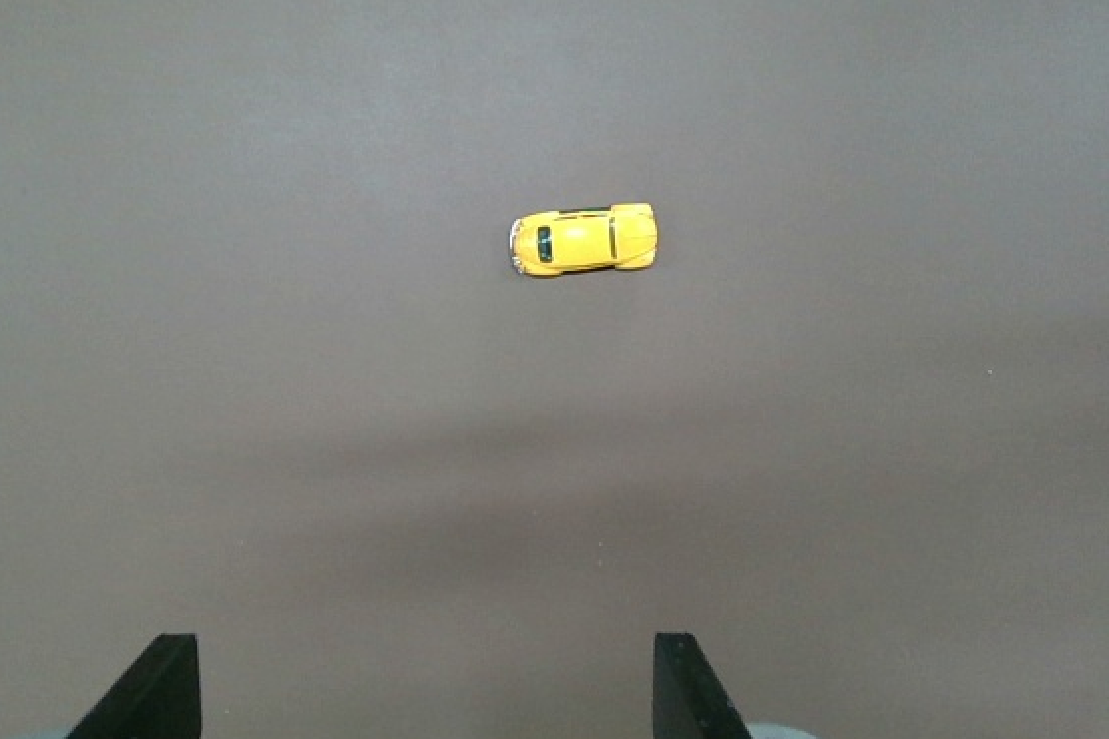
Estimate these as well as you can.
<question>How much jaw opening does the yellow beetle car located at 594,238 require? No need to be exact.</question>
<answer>4 cm</answer>
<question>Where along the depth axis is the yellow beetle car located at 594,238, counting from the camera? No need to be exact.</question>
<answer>56 cm</answer>
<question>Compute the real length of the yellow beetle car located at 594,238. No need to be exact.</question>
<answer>11 cm</answer>
